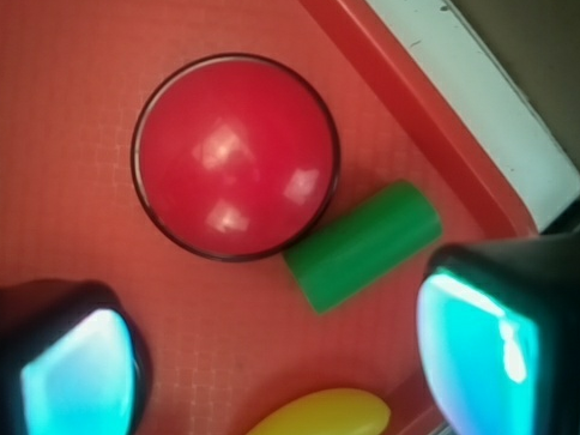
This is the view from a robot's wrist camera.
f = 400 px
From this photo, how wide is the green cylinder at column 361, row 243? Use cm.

2.9 cm.

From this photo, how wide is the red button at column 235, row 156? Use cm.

7.8 cm.

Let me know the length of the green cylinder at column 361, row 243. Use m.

0.063 m.

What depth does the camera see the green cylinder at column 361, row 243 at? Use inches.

6.3 in.

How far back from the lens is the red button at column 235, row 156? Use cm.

14.2 cm.

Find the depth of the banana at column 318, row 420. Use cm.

16.8 cm.

